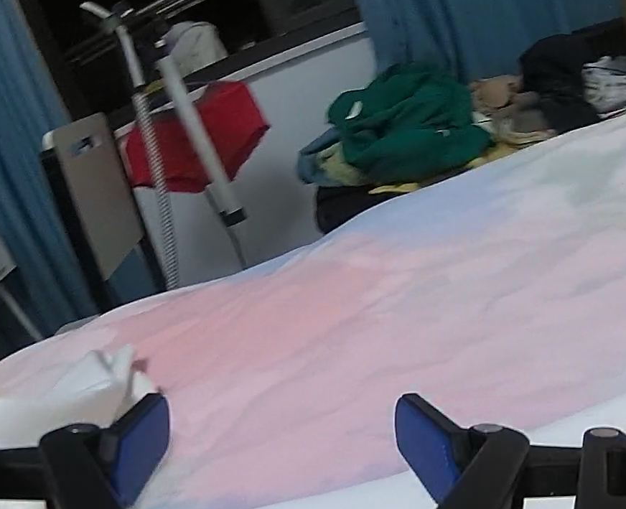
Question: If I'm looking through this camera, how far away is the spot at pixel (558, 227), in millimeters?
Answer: 517 mm

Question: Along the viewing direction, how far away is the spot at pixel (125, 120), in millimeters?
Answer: 1861 mm

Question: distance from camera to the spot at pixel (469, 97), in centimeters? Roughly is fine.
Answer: 146 cm

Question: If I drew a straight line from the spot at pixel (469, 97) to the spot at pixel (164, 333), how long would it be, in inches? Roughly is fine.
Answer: 47 in

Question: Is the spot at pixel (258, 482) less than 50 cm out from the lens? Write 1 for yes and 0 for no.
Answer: 1

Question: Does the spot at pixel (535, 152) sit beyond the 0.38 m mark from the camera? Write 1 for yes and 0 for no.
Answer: 1

